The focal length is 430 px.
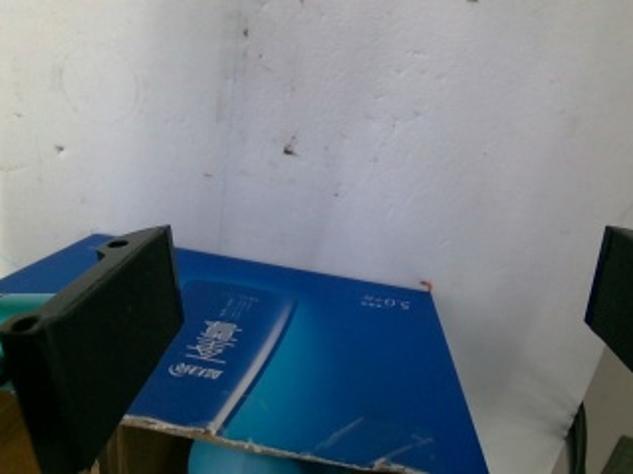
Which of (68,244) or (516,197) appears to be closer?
(516,197)

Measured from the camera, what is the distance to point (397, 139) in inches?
10.96

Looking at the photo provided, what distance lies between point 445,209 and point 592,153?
0.332 ft

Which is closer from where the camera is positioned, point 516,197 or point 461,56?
point 461,56

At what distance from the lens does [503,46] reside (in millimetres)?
255

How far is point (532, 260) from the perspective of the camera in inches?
11.66

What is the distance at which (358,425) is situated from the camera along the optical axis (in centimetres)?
17.2

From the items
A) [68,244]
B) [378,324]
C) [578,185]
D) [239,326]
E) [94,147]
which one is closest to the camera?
[239,326]

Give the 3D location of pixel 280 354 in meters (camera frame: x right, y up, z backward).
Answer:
(-0.017, -0.057, -0.210)

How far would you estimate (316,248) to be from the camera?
0.31 m

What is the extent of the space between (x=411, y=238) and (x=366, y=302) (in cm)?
5.8

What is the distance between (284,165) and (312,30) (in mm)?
85

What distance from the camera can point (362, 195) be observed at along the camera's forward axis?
29.2 cm

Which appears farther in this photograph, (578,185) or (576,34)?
(578,185)

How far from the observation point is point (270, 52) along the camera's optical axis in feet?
0.88

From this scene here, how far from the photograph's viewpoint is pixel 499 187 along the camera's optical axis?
0.28 m

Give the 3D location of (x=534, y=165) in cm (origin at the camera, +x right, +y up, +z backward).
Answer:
(14.5, 4.7, -27.5)

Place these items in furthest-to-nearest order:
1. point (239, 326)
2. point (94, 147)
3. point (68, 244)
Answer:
point (68, 244), point (94, 147), point (239, 326)

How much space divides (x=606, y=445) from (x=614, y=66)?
1.060ft

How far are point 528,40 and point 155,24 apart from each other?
0.23 meters

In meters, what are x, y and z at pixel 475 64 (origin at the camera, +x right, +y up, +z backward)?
(0.099, 0.107, -0.260)

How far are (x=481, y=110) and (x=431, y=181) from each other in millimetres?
55

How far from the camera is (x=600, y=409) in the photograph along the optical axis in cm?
35.7
